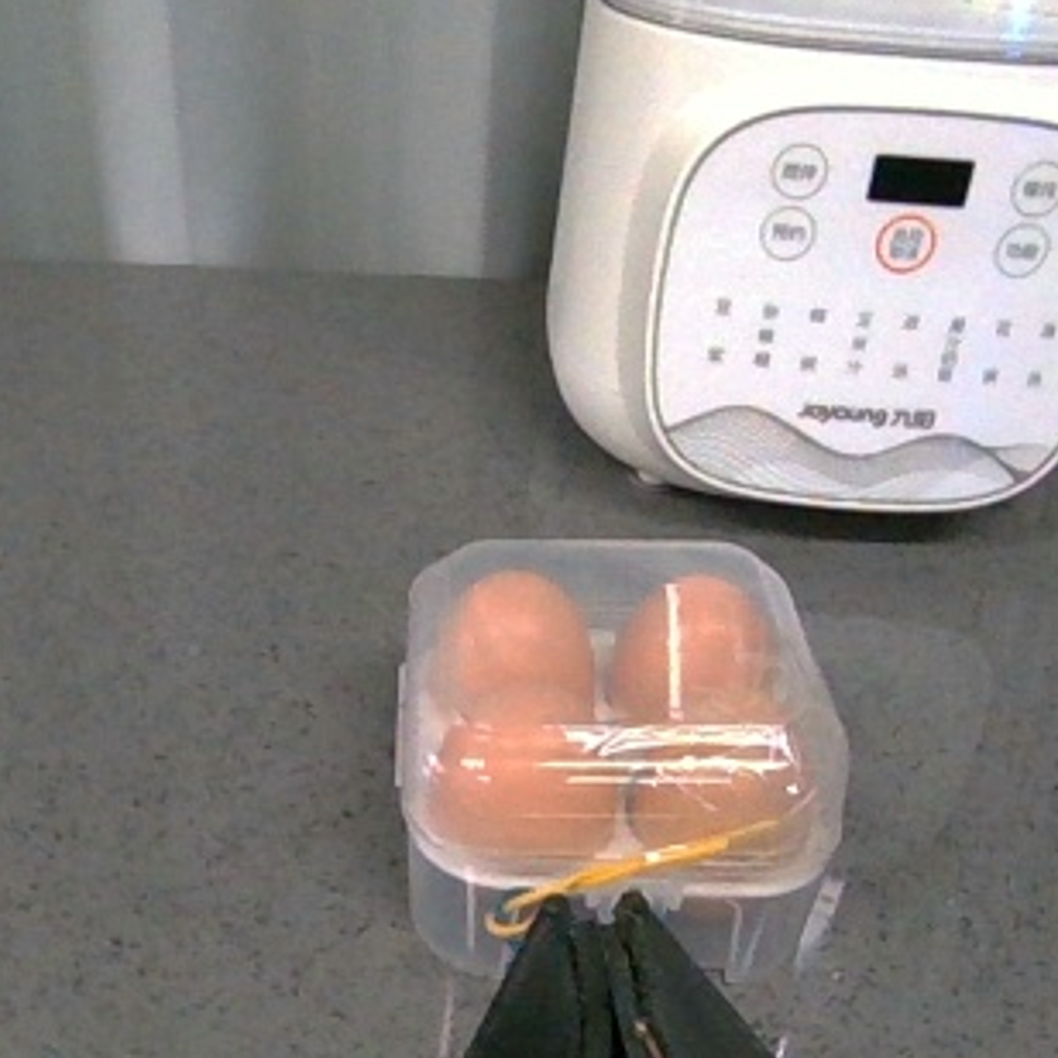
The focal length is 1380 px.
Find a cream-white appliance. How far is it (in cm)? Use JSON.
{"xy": [887, 70], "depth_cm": 40.4}
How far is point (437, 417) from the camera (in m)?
0.575
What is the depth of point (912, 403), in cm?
45.5
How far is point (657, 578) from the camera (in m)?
0.353
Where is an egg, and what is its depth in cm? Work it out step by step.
Pixel: (699, 647)
Edges: (616, 649), (774, 649)
Size in pixels = 774 - 616 = 158 px
Real size ≈ 3.7 cm
Distance from the camera = focal length * real size / size in pixels = 1380 * 3.7 / 158 = 32.3 cm
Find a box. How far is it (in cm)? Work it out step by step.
Pixel: (613, 705)
Edges: (400, 755), (846, 761)
Size in pixels = sqrt((846 - 400)^2 + (761 - 755)^2) = 446 px
Real size ≈ 9.8 cm
Distance from the camera = focal length * real size / size in pixels = 1380 * 9.8 / 446 = 30.3 cm
